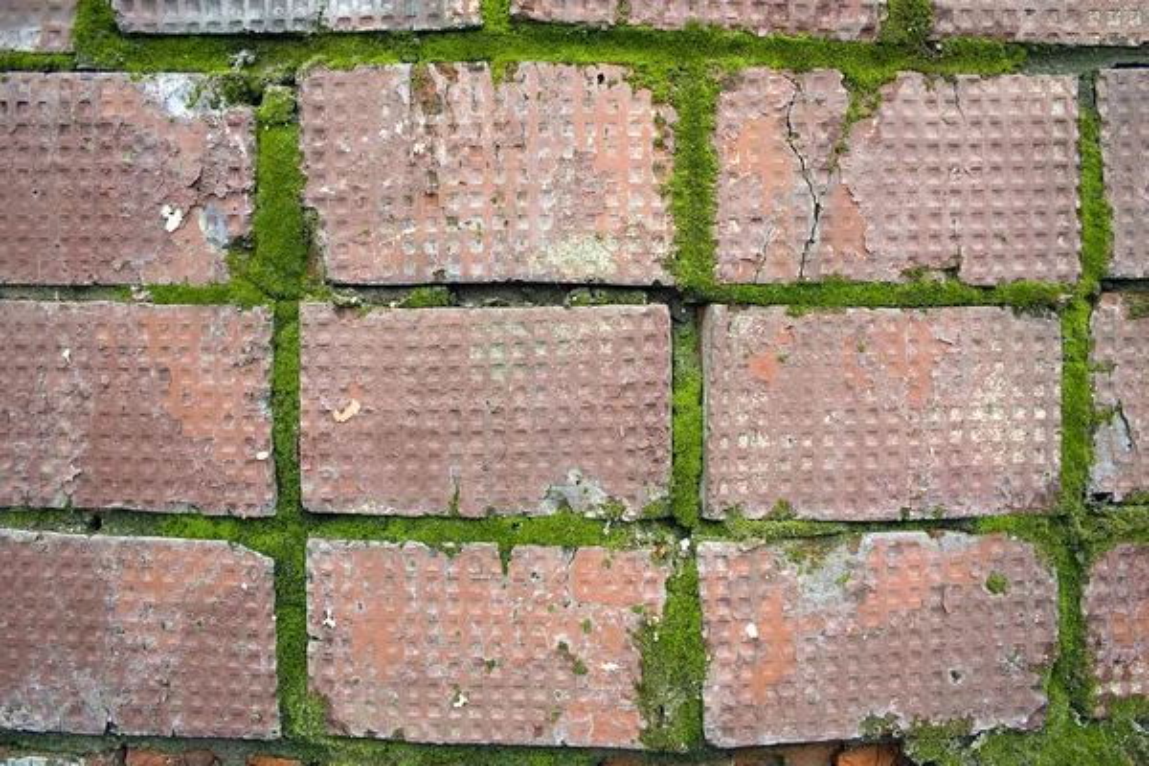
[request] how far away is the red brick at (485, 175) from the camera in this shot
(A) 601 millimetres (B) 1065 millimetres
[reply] A
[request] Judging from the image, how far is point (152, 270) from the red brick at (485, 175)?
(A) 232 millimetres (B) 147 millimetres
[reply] A
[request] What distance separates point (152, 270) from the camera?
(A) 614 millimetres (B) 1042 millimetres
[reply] A
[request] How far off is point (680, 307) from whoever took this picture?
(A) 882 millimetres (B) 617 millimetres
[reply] B
